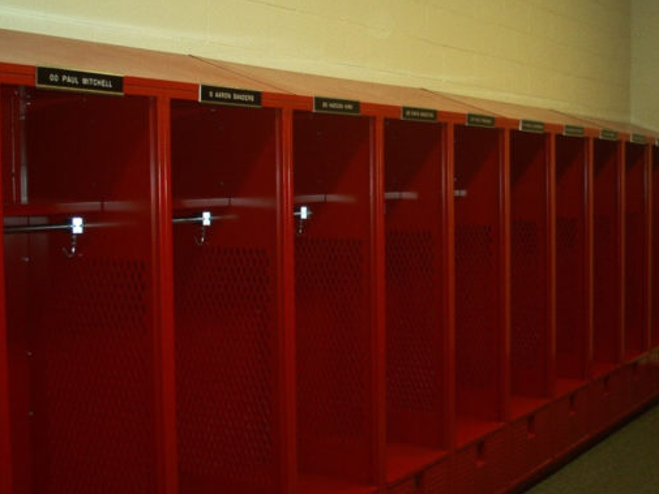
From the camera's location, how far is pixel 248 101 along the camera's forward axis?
8.99ft

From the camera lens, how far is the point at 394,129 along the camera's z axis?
386 cm

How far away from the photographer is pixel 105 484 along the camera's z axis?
8.81 feet

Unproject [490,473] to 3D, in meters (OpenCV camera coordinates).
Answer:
(0.69, 0.98, 4.19)

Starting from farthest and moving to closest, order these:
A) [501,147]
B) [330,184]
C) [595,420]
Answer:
[595,420] > [501,147] > [330,184]

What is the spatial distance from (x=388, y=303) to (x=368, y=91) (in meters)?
0.87

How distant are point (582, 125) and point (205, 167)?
2.81 metres

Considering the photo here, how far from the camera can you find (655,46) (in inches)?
297

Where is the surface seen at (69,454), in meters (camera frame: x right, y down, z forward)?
(-0.74, 0.59, 2.76)

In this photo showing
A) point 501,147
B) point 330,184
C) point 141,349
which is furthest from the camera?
point 501,147

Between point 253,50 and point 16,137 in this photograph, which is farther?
point 253,50

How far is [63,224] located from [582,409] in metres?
3.38

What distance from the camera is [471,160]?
438 centimetres

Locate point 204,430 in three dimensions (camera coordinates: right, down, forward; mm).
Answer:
(-407, 598, 3167)

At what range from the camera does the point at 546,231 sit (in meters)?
4.75

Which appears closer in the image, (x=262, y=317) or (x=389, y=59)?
(x=262, y=317)

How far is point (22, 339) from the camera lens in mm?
2852

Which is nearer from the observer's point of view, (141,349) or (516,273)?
(141,349)

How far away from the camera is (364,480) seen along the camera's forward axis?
11.2ft

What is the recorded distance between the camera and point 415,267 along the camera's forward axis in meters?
3.98

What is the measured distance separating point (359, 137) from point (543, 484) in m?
2.16

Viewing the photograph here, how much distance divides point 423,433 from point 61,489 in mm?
1596

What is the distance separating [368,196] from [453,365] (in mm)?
889
